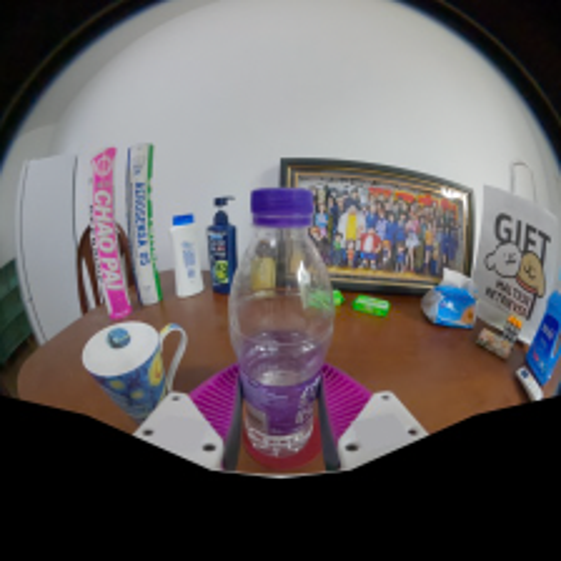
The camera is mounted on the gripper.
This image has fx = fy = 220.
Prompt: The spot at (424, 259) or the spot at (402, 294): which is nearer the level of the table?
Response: The spot at (402, 294)

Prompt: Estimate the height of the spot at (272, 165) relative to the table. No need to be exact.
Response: Roughly 34 centimetres

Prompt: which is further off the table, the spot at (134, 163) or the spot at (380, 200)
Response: The spot at (134, 163)

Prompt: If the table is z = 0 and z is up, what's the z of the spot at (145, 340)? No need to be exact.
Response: Roughly 9 centimetres

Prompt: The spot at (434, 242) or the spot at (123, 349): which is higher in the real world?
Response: The spot at (434, 242)

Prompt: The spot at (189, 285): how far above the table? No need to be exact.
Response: Roughly 3 centimetres

